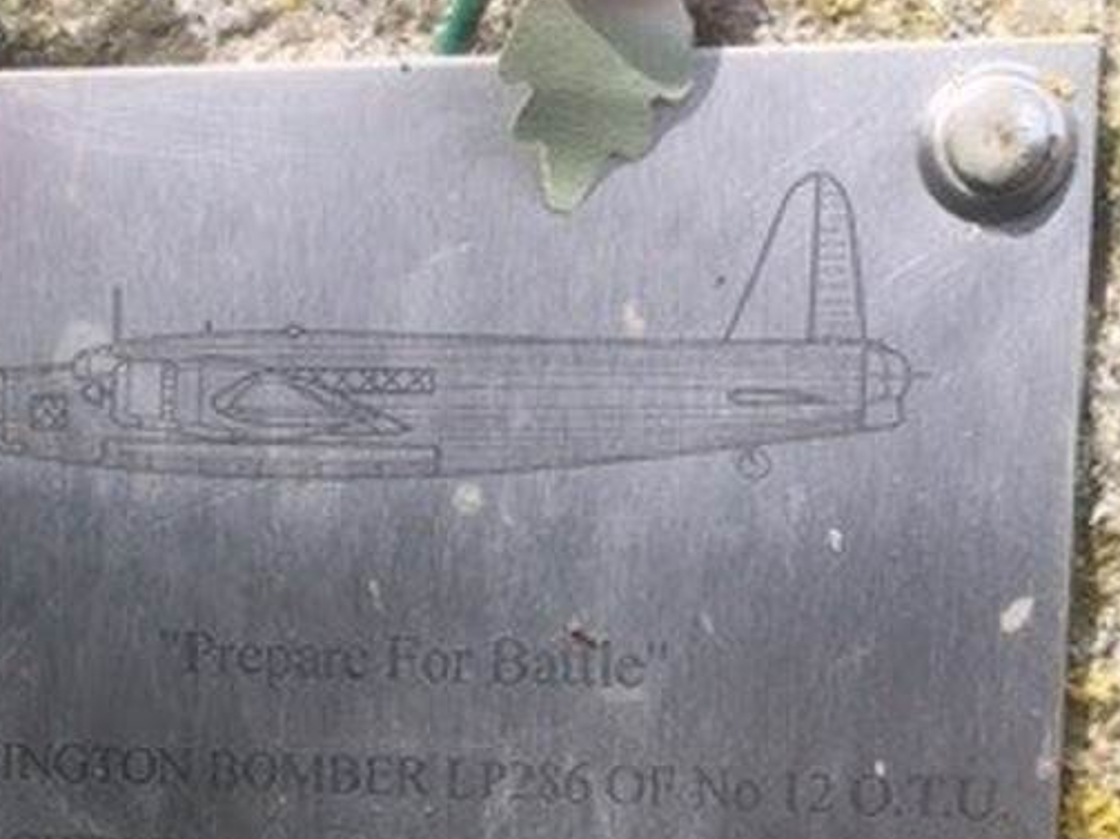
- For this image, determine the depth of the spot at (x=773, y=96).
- 69.1 centimetres
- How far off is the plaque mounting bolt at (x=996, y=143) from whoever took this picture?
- 67.5 centimetres
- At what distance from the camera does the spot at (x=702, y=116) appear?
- 69.5 centimetres
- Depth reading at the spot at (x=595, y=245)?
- 70.1 centimetres
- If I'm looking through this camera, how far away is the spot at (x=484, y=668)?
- 71.5 centimetres
